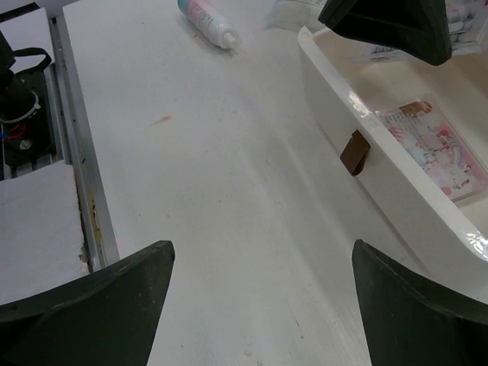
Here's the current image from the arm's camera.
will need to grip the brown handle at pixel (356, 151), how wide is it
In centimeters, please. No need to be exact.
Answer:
2 cm
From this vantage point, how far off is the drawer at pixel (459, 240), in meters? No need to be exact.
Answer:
0.21 m
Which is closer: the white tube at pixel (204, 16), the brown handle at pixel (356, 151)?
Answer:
the brown handle
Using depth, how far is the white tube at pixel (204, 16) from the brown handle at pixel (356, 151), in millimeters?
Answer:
402 mm
